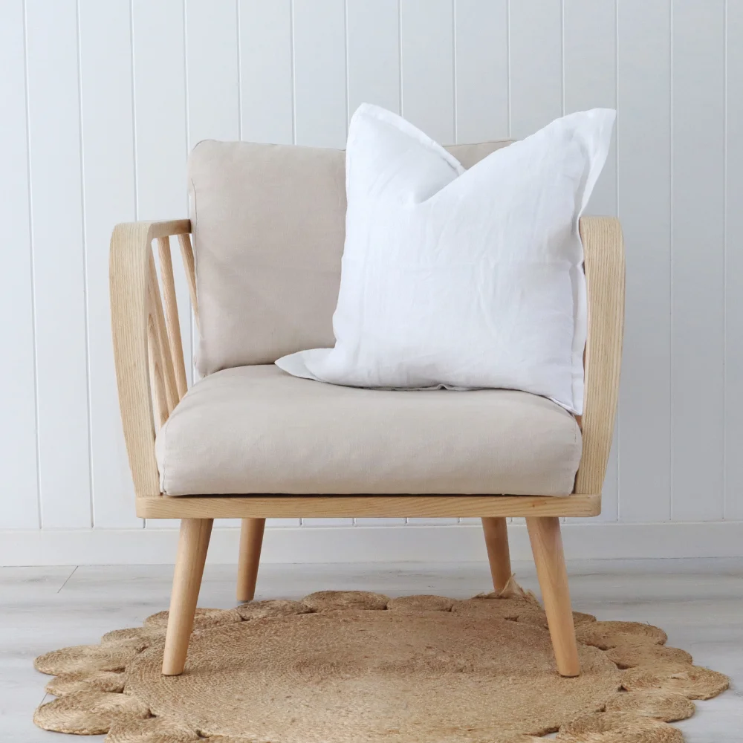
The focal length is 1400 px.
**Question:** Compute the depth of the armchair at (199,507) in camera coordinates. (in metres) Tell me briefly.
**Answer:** Roughly 1.85 m from the viewpoint.

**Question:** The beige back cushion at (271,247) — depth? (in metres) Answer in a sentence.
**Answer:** The camera is 2.26 m from the beige back cushion at (271,247).

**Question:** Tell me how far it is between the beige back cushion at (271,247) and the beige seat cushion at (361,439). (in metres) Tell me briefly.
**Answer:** roughly 0.55 m

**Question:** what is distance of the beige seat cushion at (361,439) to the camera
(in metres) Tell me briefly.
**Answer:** 1.82 m from the camera.

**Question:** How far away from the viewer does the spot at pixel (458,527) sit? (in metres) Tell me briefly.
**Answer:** About 2.67 m.

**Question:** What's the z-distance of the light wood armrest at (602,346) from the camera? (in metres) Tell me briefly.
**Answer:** About 1.86 m from the camera.

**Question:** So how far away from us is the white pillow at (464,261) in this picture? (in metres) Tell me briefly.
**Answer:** Depth: 1.99 m.

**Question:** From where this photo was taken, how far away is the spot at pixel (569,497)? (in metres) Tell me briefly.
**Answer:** Maybe 1.85 m.

